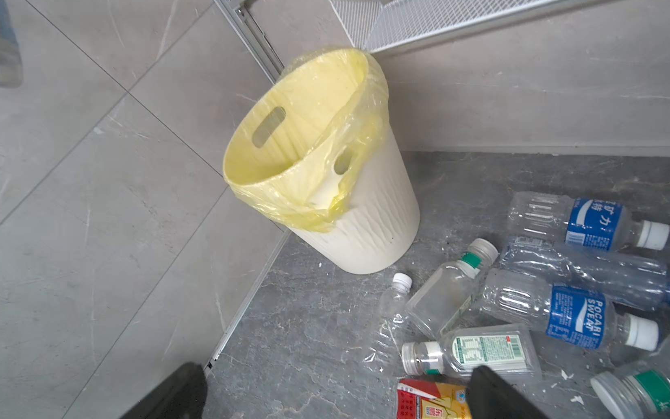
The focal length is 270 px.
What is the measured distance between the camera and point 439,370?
363mm

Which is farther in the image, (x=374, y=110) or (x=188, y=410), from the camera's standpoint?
(x=374, y=110)

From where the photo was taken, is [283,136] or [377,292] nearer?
[377,292]

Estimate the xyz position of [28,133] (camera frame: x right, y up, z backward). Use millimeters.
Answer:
(-482, 112, -436)

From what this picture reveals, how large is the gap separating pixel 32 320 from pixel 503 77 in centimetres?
88.8

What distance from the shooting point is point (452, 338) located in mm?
356

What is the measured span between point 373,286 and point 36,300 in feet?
1.928

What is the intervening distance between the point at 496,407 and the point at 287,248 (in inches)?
25.93

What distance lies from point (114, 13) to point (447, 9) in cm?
55.0

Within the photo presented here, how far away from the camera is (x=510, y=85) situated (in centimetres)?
46.6

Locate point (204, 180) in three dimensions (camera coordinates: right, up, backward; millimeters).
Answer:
(-303, 61, -637)

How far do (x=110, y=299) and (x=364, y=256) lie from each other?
509 millimetres

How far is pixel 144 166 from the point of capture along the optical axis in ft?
1.805

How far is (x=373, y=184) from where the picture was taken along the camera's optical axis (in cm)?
39.0

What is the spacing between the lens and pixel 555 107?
456 millimetres

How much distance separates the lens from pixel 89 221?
0.502 m

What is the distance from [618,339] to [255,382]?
22.19 inches

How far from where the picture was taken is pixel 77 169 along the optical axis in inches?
18.98

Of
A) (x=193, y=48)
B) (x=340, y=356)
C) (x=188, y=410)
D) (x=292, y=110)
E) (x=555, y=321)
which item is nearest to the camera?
(x=188, y=410)

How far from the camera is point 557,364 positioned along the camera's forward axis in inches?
13.08

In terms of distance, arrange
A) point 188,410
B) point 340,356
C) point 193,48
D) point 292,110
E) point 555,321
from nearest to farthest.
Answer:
point 188,410, point 555,321, point 340,356, point 292,110, point 193,48

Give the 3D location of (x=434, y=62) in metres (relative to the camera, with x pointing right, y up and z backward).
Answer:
(0.181, 0.248, -0.502)

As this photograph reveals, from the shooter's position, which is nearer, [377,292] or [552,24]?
[552,24]
